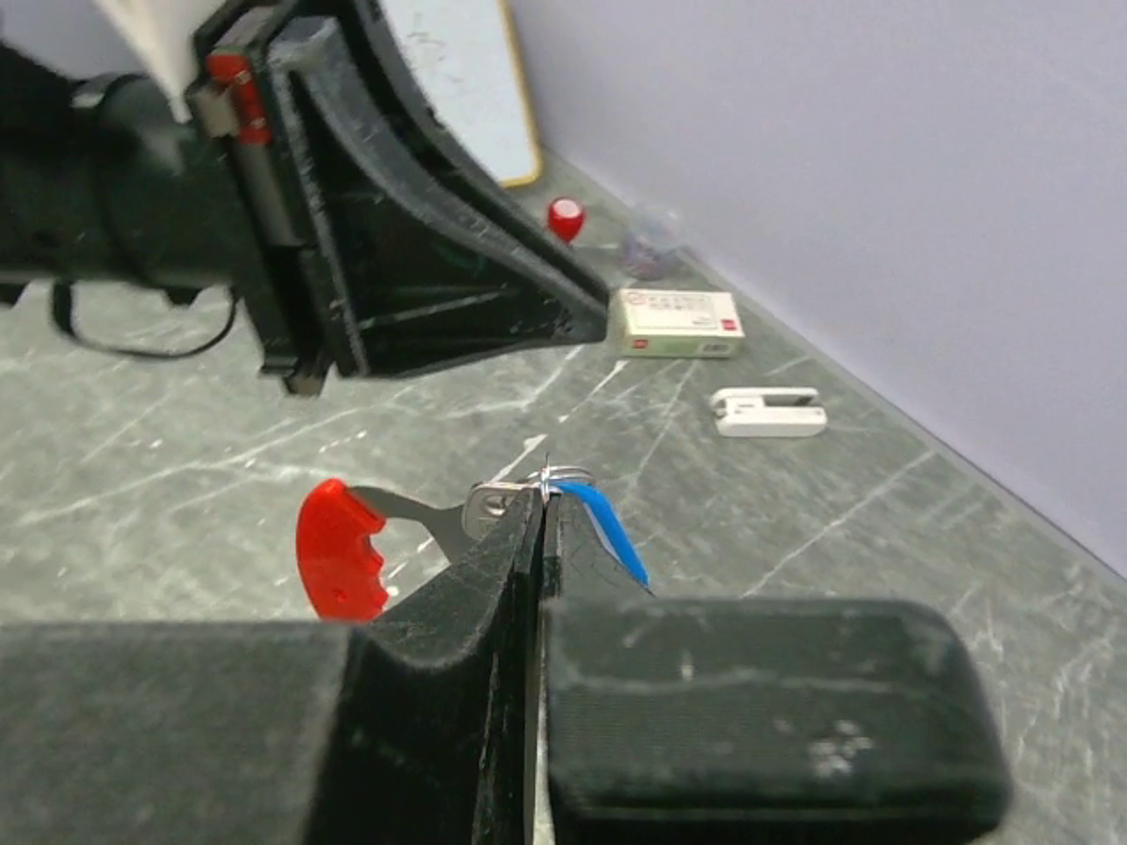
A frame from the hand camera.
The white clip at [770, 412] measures 4.4 cm across.
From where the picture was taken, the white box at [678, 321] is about 63.1 cm away.
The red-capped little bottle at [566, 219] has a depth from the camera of 61.6 cm.
